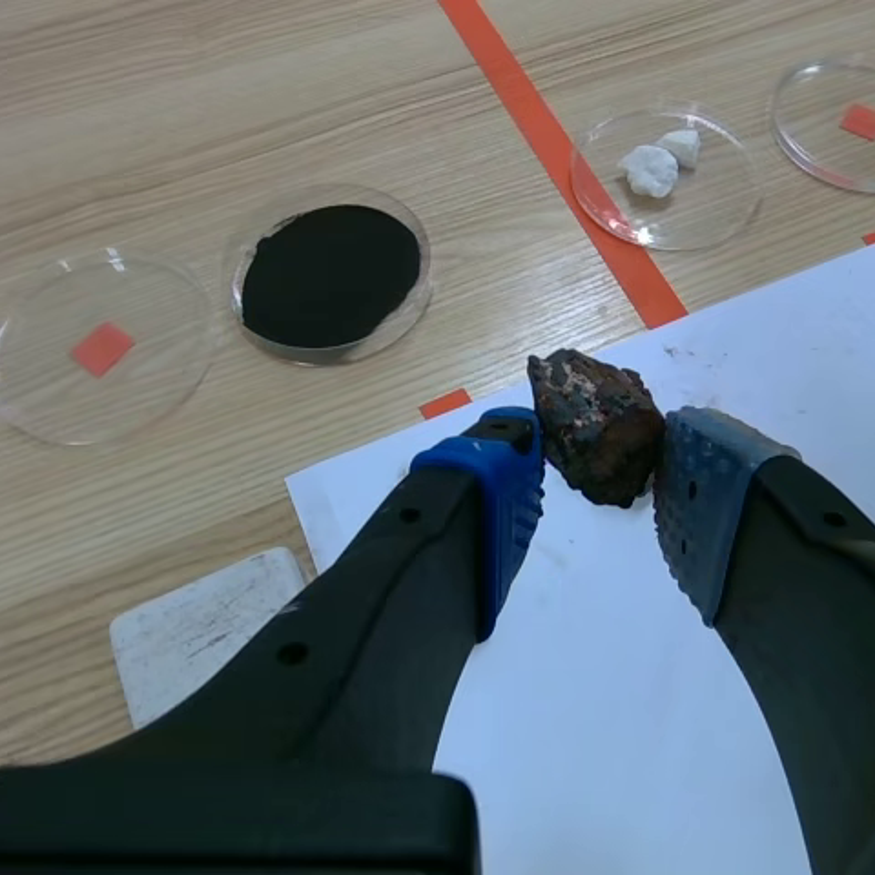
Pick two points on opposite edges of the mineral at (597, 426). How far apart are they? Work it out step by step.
Physical size ≈ 2.2 cm
Endpoints: (544, 438), (660, 414)
Size in pixels = √((660 - 544)² + (438 - 414)²) = 118 px
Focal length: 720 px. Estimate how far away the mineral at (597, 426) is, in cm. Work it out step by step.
Distance from the camera = focal length × physical size / size in pixels = 720 × 2.2 / 118 = 13.4 cm
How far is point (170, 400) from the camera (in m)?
0.276
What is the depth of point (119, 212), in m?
0.317
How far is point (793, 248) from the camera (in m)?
0.320
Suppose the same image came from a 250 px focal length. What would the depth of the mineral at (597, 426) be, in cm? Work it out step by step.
Distance from the camera = focal length × physical size / size in pixels = 250 × 2.2 / 118 = 4.7 cm
